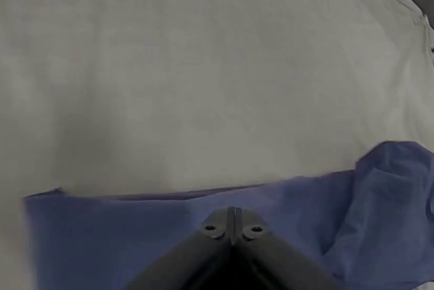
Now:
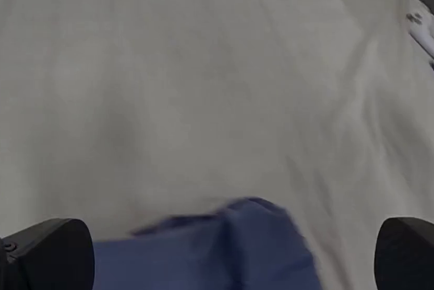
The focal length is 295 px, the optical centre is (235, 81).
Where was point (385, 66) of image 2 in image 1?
[416, 85]
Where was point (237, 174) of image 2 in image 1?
[323, 146]
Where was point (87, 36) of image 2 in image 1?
[189, 10]
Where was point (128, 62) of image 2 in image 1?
[229, 39]
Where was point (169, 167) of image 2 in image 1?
[273, 132]
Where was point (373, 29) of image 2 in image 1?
[405, 55]
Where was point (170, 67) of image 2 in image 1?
[263, 51]
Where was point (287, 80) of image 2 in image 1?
[349, 80]
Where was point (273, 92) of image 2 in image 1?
[341, 88]
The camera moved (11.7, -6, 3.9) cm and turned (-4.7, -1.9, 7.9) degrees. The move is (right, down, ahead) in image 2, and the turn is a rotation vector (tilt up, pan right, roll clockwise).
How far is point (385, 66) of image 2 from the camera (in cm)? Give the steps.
In image 1: (416, 85)
Lens distortion: too large to triangulate
Depth: about 47.9 cm
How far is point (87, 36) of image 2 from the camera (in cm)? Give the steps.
In image 1: (189, 10)
Lens distortion: too large to triangulate
Depth: about 32.6 cm
